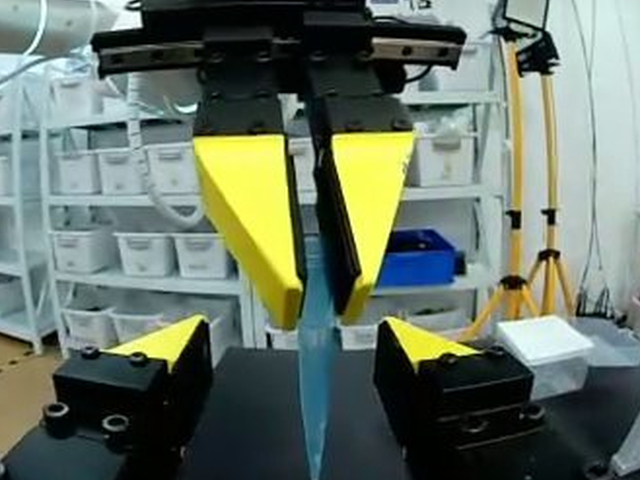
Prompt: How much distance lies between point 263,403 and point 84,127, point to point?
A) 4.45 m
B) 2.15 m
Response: B) 2.15 m

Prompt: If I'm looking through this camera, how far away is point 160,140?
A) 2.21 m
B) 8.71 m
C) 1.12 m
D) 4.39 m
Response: A) 2.21 m

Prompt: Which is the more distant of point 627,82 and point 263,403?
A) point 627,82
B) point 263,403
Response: A) point 627,82

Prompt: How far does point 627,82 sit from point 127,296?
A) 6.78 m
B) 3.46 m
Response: B) 3.46 m

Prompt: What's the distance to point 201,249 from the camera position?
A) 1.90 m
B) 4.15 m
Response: A) 1.90 m

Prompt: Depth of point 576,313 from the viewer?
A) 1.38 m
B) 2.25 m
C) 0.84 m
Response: B) 2.25 m

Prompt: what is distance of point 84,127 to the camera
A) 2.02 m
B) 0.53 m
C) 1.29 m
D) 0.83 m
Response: A) 2.02 m

